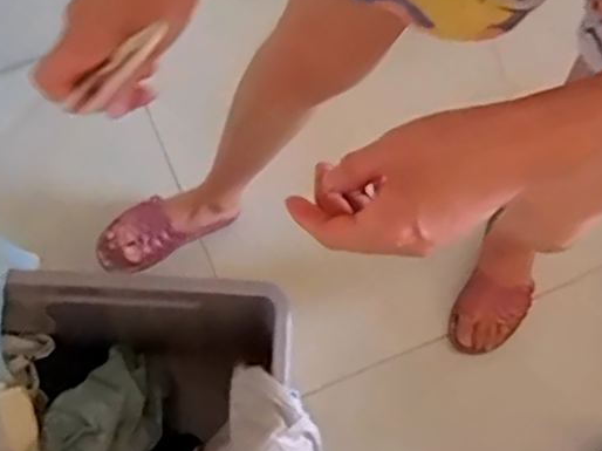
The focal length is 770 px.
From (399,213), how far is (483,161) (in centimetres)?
4.7

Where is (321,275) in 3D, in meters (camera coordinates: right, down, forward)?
(0.029, 0.073, 1.118)

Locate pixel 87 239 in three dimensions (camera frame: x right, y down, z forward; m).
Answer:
(-0.311, 0.021, 1.101)

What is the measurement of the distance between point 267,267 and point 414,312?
0.713ft

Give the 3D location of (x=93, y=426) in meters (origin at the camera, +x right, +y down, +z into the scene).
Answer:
(-0.252, 0.244, 0.918)

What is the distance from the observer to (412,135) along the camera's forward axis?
0.386 metres

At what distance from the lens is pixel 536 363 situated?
42.06 inches

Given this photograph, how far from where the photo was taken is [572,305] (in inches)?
43.27

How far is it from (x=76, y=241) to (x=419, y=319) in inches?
19.66

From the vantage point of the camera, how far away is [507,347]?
42.19 inches

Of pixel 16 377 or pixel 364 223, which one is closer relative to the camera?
pixel 364 223

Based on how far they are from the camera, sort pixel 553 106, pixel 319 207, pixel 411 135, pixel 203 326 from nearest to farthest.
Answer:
pixel 553 106 < pixel 411 135 < pixel 319 207 < pixel 203 326

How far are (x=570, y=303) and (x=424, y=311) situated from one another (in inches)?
8.07

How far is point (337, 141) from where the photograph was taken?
1148mm

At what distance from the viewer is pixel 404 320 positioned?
42.78 inches

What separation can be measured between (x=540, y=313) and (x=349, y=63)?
0.544 meters

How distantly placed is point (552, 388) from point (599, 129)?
79.3 cm

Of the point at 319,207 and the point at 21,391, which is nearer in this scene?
the point at 319,207

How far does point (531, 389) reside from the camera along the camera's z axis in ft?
3.458

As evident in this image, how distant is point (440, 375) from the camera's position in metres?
1.062

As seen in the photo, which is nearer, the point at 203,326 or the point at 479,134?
the point at 479,134

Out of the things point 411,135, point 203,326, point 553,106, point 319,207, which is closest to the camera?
point 553,106

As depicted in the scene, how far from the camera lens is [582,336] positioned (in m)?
1.085
